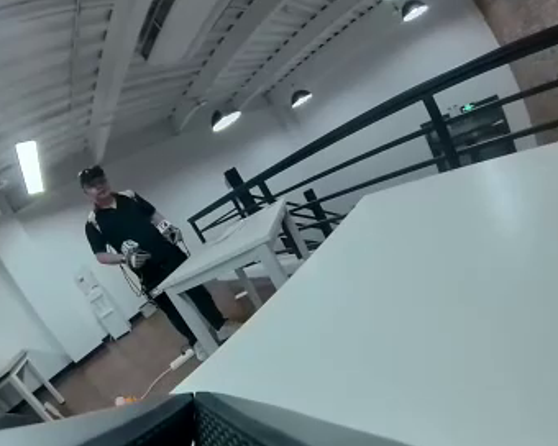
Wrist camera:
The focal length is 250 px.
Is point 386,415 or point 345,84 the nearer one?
Point 386,415

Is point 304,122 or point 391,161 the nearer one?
Point 391,161

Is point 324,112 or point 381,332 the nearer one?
Point 381,332

